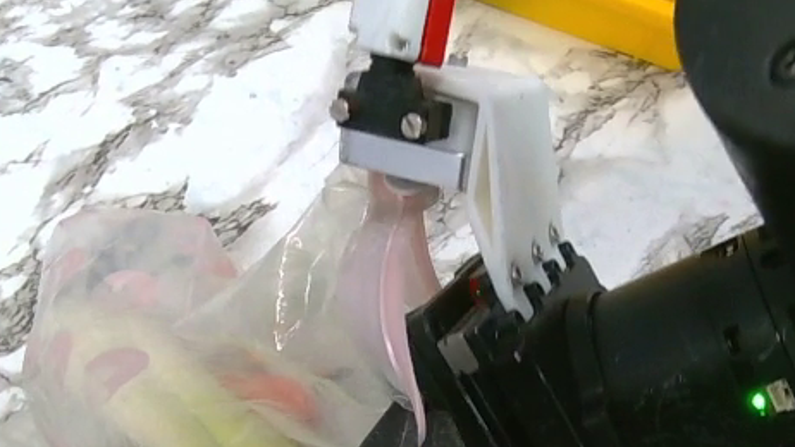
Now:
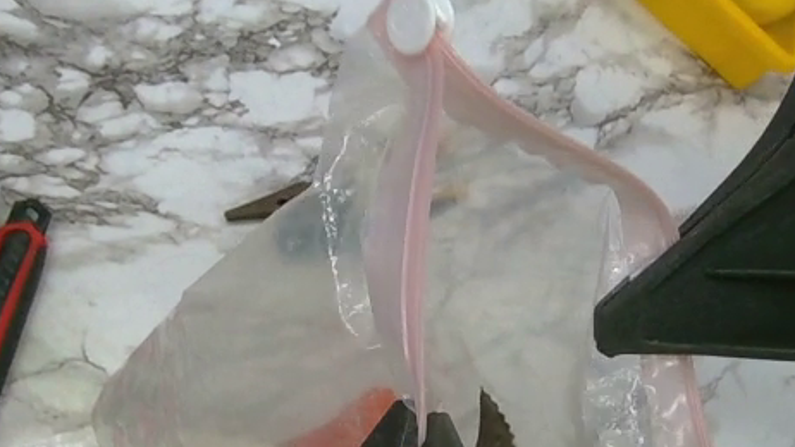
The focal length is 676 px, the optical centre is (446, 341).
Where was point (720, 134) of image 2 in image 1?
[671, 132]
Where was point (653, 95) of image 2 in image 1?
[577, 120]
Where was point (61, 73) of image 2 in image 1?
out of view
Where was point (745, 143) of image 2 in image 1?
[707, 129]
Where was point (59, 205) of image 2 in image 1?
out of view
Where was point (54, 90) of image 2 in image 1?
out of view
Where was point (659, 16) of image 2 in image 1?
[555, 26]
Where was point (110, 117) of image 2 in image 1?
out of view
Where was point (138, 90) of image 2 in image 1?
out of view
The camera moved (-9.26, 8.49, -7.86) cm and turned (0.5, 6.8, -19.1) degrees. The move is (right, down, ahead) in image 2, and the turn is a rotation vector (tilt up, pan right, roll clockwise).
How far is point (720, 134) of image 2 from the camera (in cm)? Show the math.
Same point in image 1: (671, 132)
Lens distortion: small
Without the rotation = (671, 132) rotated by (-0.5, -6.8, 19.1) degrees = (638, 215)
Parallax in x = 638 − 720 = -82 px
Pixels from centre = 638 − 446 = 192 px
Depth = (focal length × move right − pixels from centre × move ahead) / parallax = (676 × (-9.26) − 192 × (-7.86)) / (-82) = (-6259.76 − (-1509.12)) / (-82) = -4750.64 / (-82) = 57.9 cm
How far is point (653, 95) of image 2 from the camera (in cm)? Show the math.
Same point in image 1: (577, 120)
Lens distortion: small
Without the rotation = (577, 120) rotated by (-0.5, -6.8, 19.1) degrees = (559, 172)
Parallax in x = 559 − 653 = -94 px
Pixels from centre = 559 − 446 = 113 px
Depth = (focal length × move right − pixels from centre × move ahead) / parallax = (676 × (-9.26) − 113 × (-7.86)) / (-94) = (-6259.76 − (-888.18)) / (-94) = -5371.58 / (-94) = 57.1 cm
